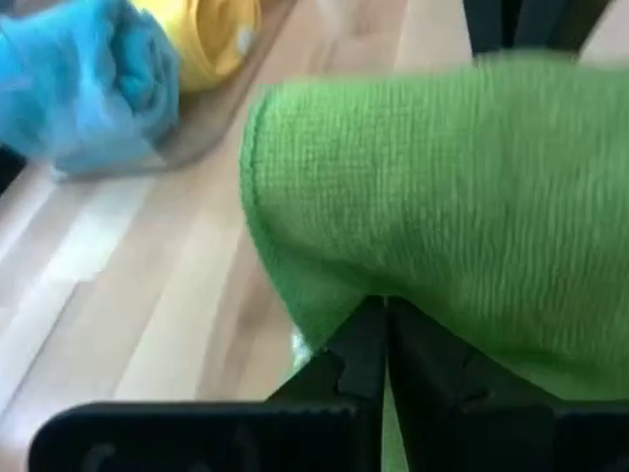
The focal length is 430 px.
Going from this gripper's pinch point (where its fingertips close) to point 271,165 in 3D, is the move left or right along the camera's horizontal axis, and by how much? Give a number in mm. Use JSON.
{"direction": "left", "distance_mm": 27}

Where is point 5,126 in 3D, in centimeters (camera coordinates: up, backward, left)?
(6.0, -24.5, 16.9)

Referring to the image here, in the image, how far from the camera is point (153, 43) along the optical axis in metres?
0.234

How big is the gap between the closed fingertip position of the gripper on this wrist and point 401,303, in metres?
0.011

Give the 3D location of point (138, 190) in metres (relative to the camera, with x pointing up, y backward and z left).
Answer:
(0.026, -0.249, 0.100)

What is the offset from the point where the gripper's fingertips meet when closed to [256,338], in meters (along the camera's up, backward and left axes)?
(-0.018, -0.050, 0.040)

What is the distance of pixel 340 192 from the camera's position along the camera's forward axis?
90 millimetres

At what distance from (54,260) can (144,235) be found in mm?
59

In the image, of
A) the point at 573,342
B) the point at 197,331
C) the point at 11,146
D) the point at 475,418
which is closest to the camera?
the point at 475,418

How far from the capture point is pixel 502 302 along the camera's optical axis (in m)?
0.085

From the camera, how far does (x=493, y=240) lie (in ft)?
0.273

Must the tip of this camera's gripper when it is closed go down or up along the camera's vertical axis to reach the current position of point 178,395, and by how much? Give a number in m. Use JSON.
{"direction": "down", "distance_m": 0.038}

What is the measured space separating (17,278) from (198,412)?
0.255m

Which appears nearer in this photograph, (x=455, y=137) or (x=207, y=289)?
(x=455, y=137)

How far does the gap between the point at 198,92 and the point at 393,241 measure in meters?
0.241

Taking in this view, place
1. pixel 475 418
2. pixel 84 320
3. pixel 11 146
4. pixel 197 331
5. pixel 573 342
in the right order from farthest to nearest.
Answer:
pixel 11 146
pixel 84 320
pixel 197 331
pixel 573 342
pixel 475 418

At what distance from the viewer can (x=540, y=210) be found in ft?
0.260

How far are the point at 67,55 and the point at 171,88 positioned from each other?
5.2cm

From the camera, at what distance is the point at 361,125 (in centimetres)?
9.2

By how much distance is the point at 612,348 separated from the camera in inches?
3.16

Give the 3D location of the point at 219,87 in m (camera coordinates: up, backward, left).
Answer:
(0.098, -0.285, 0.062)

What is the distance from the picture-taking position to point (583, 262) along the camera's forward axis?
3.07 inches

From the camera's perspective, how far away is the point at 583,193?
0.252 feet

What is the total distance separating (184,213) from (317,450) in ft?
0.652

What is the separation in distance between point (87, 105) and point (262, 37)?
0.138 meters

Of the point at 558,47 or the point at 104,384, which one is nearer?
the point at 558,47

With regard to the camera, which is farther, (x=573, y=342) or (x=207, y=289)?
(x=207, y=289)
